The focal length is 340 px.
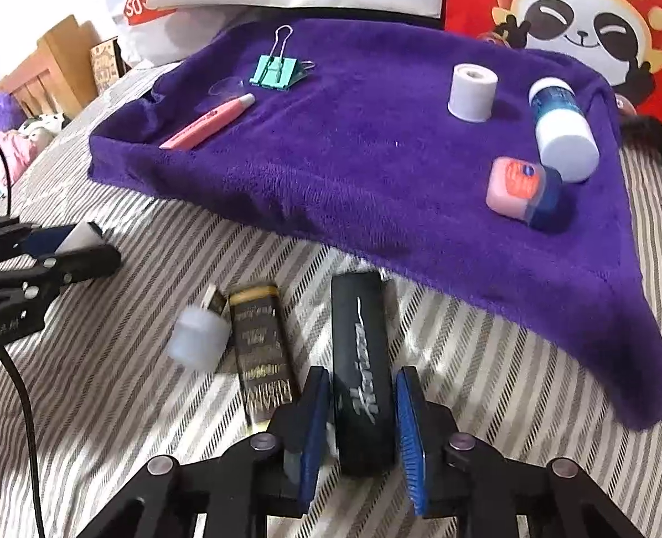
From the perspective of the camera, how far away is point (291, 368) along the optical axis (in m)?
0.123

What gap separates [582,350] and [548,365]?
0.052ft

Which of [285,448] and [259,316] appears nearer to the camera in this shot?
[285,448]

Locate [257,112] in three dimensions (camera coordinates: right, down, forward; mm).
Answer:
(-55, -113, 223)

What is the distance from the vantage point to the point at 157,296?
6.16 inches

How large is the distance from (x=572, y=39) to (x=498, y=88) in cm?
7.9

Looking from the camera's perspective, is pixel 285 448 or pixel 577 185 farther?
pixel 577 185

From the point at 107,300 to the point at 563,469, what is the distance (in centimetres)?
21.0

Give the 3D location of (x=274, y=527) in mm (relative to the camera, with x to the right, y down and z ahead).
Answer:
(-23, 93, 96)

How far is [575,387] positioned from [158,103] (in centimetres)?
30.6

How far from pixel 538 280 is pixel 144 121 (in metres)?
0.274

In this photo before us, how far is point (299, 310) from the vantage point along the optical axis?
14.2 cm

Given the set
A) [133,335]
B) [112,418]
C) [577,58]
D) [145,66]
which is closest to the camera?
[112,418]

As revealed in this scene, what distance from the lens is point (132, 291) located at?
0.161 meters

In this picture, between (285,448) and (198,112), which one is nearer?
(285,448)

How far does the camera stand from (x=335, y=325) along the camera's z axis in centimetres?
12.7

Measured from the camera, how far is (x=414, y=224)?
114 mm

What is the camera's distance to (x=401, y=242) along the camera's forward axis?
0.399 ft

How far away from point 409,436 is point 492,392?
0.049 metres

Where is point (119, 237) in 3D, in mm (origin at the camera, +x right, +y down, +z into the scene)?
(-134, -21, 185)

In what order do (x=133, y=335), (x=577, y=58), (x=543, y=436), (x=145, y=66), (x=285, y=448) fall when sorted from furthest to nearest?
(x=145, y=66)
(x=577, y=58)
(x=133, y=335)
(x=543, y=436)
(x=285, y=448)

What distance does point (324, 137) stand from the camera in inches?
7.71

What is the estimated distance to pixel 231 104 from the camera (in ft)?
0.709
